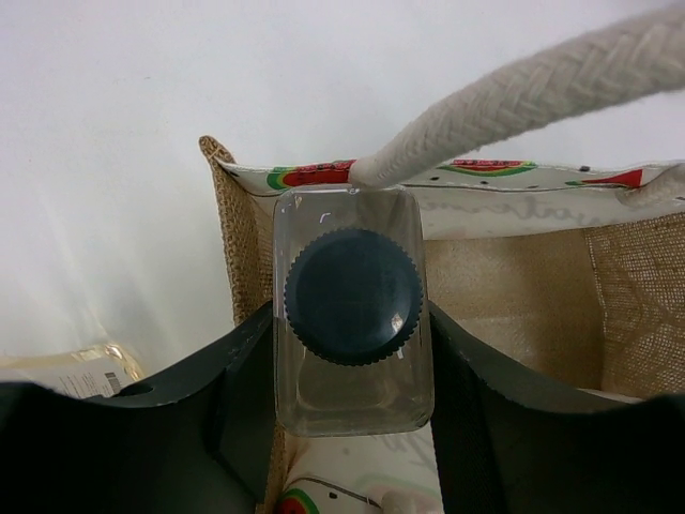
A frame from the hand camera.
Between the spot at pixel [663, 151] and the spot at pixel [585, 183], the one more in the foreground is the spot at pixel [585, 183].
A string stretched from the spot at pixel [188, 177] to the spot at pixel [593, 163] would measure 300 mm.
The distance between the camera and the spot at pixel [496, 157] comes out to 309 mm.
By my estimate, the spot at pixel [322, 470] is 263 mm from the camera.
